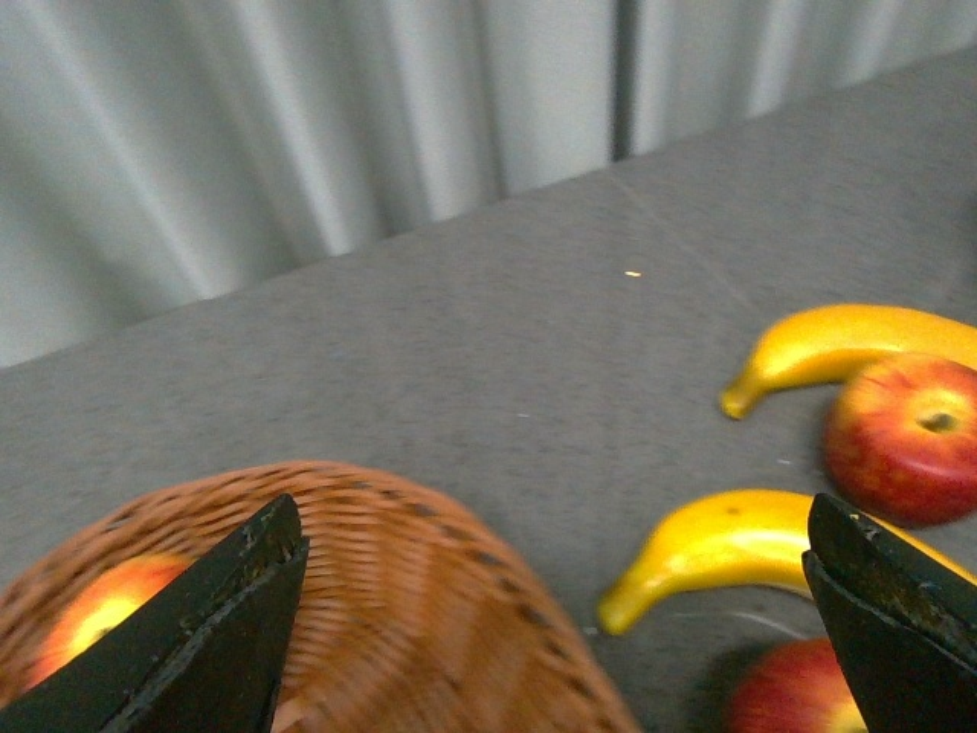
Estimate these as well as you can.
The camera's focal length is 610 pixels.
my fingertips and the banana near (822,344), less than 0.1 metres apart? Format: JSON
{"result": false}
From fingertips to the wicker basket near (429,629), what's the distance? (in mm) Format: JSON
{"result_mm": 166}
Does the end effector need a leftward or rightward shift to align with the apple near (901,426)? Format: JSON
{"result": "right"}
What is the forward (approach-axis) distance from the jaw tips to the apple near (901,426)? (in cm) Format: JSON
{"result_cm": 12.3}
